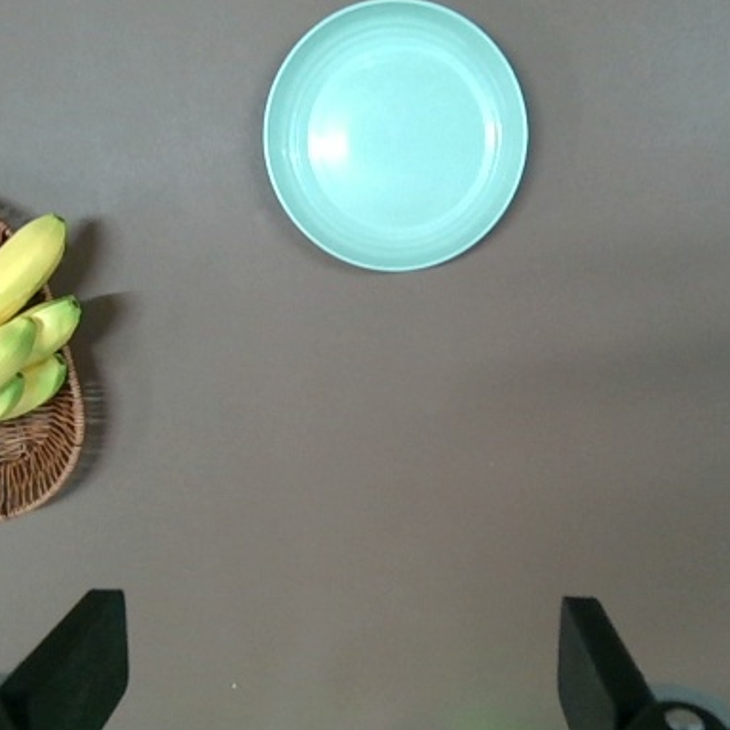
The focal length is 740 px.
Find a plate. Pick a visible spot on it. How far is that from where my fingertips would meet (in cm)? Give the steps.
Where the fingertips would meet: pixel (343, 638), depth ≈ 16.4 cm
Plate: pixel (394, 128), depth ≈ 57.1 cm
Forward = object depth - fingertip depth = 57.1 - 16.4 = 40.7 cm
Right of the fingertips ≈ 1.4 cm
Down from the fingertips ≈ -24.2 cm
Straight-line distance = sqrt(forward^2 + right^2 + down^2) = sqrt(40.7^2 + 1.4^2 + (-24.2)^2) = 47.4 cm
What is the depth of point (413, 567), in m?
0.66
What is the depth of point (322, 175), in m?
0.58
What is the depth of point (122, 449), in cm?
64.2
